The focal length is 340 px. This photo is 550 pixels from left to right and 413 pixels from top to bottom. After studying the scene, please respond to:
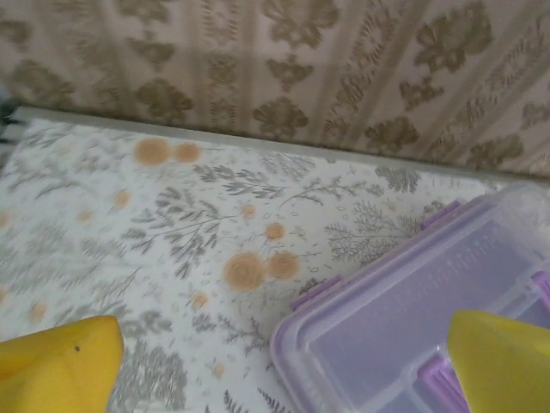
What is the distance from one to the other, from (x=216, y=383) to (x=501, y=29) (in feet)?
1.311

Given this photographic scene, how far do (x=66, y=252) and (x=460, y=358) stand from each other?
35.8cm

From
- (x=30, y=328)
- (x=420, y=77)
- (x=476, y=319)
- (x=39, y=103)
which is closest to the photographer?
(x=476, y=319)

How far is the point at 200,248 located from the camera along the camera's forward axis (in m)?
0.351

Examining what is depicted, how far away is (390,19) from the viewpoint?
0.948 ft

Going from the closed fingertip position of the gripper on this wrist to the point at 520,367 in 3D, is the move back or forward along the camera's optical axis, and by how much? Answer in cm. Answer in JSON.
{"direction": "back", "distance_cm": 2.8}

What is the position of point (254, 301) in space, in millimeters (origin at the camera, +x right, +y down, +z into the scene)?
(-23, 94, 334)

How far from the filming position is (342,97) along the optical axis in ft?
1.222

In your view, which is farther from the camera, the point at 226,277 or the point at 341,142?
the point at 341,142

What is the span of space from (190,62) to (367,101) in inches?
7.74

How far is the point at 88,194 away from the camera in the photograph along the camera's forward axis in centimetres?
36.3

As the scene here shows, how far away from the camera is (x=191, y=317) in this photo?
32.0 centimetres

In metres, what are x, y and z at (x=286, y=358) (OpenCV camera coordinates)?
(0.006, 0.112, 0.246)

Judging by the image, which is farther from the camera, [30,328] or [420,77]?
[420,77]

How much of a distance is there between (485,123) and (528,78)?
0.216 feet

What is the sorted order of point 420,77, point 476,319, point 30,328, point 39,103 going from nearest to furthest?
point 476,319 → point 30,328 → point 420,77 → point 39,103

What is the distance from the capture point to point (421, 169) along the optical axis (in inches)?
17.12

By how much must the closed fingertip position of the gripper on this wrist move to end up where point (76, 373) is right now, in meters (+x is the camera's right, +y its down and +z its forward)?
(-0.048, 0.004, -0.018)

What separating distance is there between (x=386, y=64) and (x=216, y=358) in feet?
1.068

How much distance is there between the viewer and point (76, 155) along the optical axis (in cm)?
38.2

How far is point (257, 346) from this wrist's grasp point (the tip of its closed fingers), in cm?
24.4

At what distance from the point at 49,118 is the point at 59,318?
9.89 inches

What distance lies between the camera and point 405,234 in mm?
387

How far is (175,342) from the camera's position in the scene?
0.309m

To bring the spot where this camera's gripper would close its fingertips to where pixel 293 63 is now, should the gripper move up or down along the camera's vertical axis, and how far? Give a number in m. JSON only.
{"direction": "up", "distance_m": 0.180}

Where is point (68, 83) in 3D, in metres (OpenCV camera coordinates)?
(-0.247, -0.146, 0.390)
